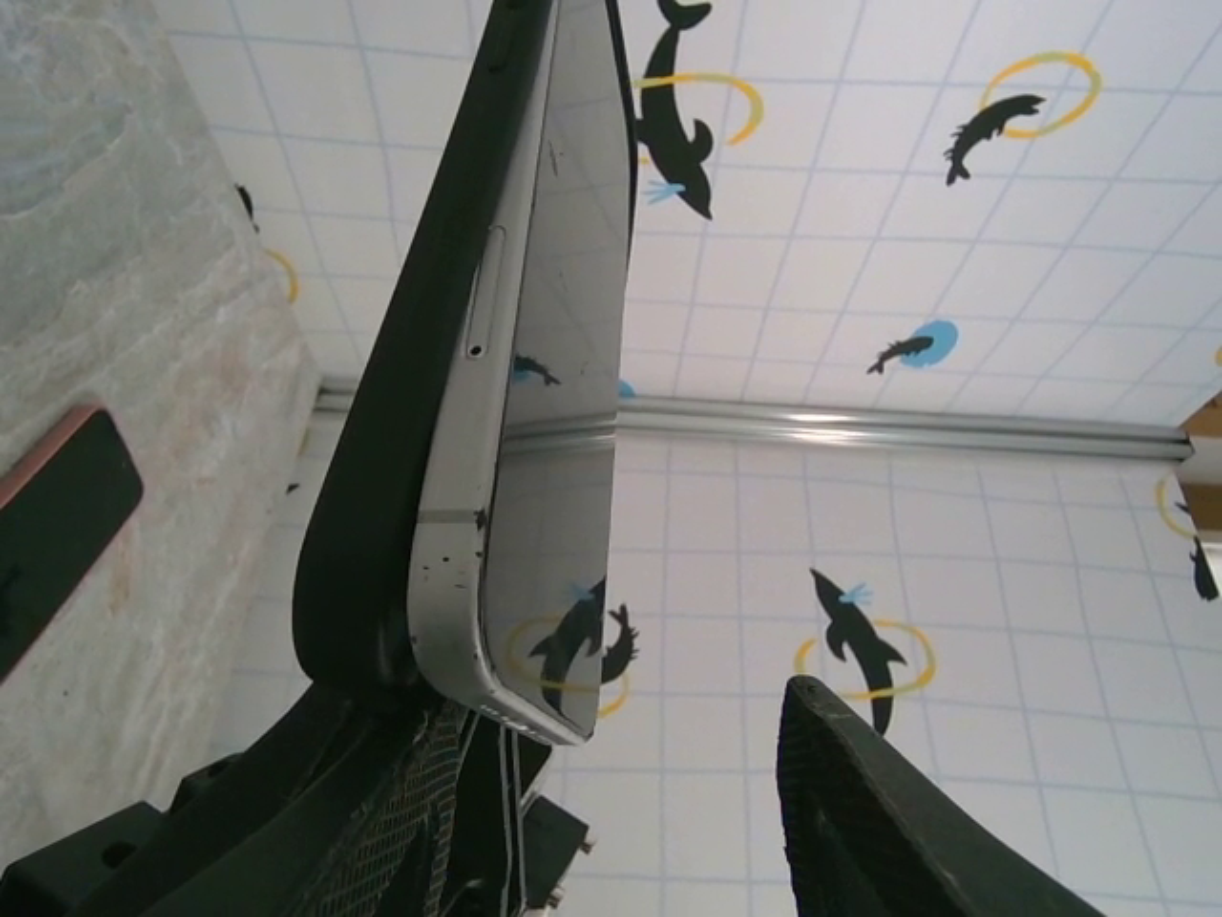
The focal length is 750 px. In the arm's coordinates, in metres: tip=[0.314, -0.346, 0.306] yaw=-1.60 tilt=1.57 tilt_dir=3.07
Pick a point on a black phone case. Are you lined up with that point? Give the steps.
Black phone case: pixel (371, 516)
Where the gripper would land if lowered straight down: (524, 715)
Offset right in the picture ≈ 0.032 m (measured parallel to the ground, though from here the point appears left of the landing spot)
Offset up in the picture ≈ 0.003 m
Picture right, in the arm's axes = (cos(yaw), sin(yaw)) = (cos(-1.60), sin(-1.60)) = (-0.029, -1.000)
Picture up, in the arm's axes = (-sin(yaw), cos(yaw)) = (1.000, -0.029)
Move = offset right × picture right + offset up × picture up = 0.032 × (-0.029, -1.000) + 0.003 × (1.000, -0.029) = (0.002, -0.032) m
New position = tip + move = (0.314, -0.346) + (0.002, -0.032) = (0.316, -0.378) m
Distance to move = √(0.002² + (-0.032)²) = 0.032 m
Lined up (within 0.02 m)? 0.032 ≥ 0.02, so no
